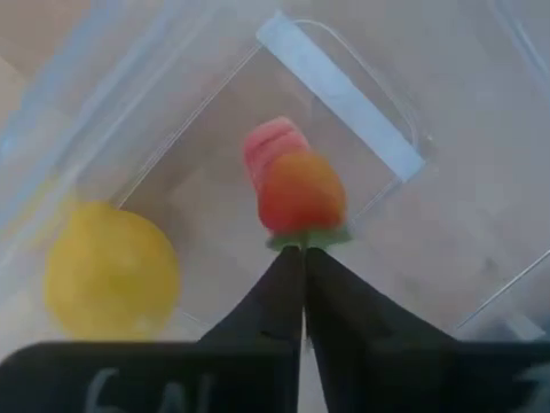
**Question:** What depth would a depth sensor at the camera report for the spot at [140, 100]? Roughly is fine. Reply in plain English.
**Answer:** Looks like 130 mm.

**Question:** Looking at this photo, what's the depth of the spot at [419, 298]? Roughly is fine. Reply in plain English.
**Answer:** Roughly 178 mm.

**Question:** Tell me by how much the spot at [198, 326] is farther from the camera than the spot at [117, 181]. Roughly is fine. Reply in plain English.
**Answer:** Something like 30 mm.

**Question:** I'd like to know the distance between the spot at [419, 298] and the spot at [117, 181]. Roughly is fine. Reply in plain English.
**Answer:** Close to 144 mm.

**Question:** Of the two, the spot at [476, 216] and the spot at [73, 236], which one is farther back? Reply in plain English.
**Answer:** the spot at [476, 216]

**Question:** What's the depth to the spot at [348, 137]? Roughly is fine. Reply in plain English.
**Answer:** 143 mm or so.

